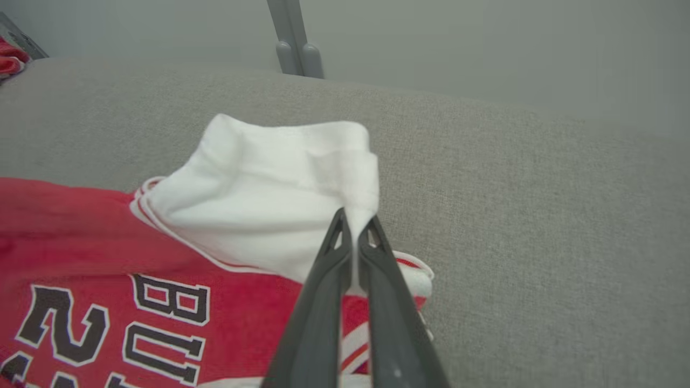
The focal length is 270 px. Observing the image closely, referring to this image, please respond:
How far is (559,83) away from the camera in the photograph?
19.28 inches

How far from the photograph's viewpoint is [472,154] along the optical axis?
9.70 inches

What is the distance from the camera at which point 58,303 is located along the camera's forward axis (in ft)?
0.622

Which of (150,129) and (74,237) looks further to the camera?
(150,129)

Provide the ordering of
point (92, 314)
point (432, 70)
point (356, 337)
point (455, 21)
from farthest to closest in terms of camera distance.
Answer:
point (432, 70) → point (455, 21) → point (92, 314) → point (356, 337)

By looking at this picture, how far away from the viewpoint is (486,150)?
0.249 m

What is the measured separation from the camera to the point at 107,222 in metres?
0.183

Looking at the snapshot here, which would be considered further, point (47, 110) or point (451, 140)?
point (47, 110)

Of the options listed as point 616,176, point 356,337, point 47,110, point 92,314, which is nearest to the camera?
point 356,337

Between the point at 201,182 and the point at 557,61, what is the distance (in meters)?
0.609

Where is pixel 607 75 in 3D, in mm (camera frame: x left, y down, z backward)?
(-468, -210, -450)

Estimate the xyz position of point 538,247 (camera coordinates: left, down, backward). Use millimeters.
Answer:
(-146, 41, -197)

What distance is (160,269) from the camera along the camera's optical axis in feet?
0.628

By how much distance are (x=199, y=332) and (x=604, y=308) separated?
0.274m

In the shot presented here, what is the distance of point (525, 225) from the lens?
0.676ft

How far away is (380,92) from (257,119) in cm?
14.2

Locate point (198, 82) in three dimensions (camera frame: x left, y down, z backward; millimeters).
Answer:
(184, -141, -333)

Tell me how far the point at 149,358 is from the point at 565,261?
11.68 inches

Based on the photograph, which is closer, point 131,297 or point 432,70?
point 131,297

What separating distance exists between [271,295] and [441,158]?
0.600 ft

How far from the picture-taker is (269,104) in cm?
29.7

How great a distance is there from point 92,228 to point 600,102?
2.519 ft

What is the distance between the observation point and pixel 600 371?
0.510 ft
